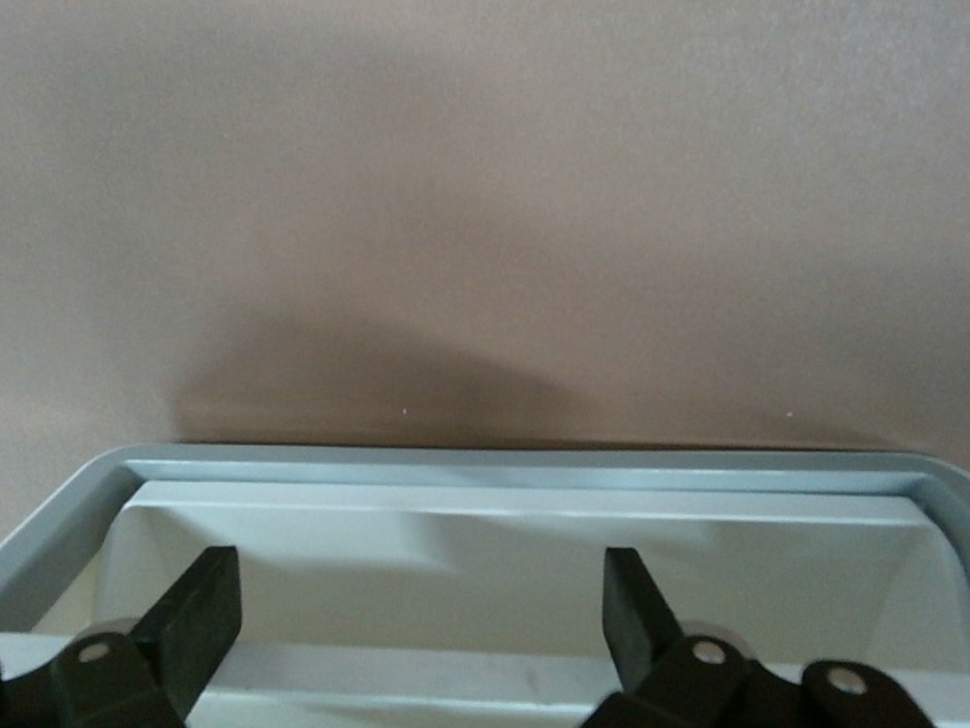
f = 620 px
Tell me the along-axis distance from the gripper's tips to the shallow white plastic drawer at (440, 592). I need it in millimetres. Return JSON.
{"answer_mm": 40}
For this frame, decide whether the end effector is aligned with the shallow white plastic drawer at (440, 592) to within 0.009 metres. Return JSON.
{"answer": false}
